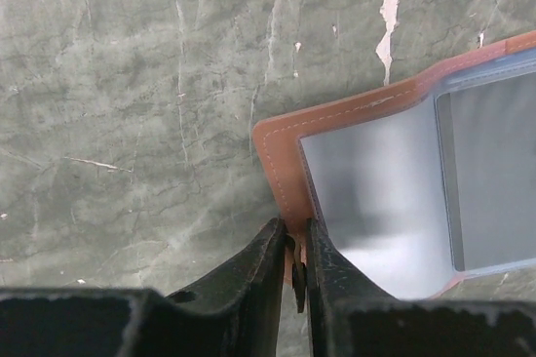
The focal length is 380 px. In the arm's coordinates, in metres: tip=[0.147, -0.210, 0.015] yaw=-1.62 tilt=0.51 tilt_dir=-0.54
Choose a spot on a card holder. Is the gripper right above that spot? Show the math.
Card holder: at (370, 170)
Going straight down, the gripper lands at: (308, 219)
Offset right in the picture ≈ 0.022 m
Offset up in the picture ≈ 0.023 m
Picture right, in the arm's axes = (cos(yaw), sin(yaw)) = (cos(-1.62), sin(-1.62)) = (-0.049, -0.999)
Picture up, in the arm's axes = (-sin(yaw), cos(yaw)) = (0.999, -0.049)
Move = offset right × picture right + offset up × picture up = 0.022 × (-0.049, -0.999) + 0.023 × (0.999, -0.049) = (0.022, -0.023) m
Goal = tip + move = (0.147, -0.210) + (0.022, -0.023) = (0.169, -0.233) m
Length of the move = √(0.022² + (-0.023)²) = 0.032 m
Lined up (within 0.02 m)? 0.032 ≥ 0.02, so no
